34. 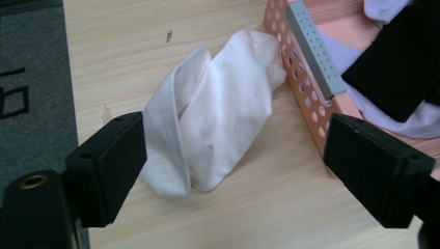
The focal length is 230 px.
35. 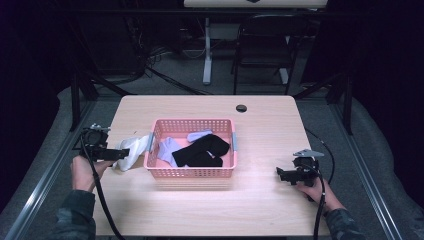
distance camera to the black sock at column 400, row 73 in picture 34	22.9 cm.
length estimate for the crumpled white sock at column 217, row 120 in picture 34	17.7 cm.
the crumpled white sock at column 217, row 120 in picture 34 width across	9.1 cm.
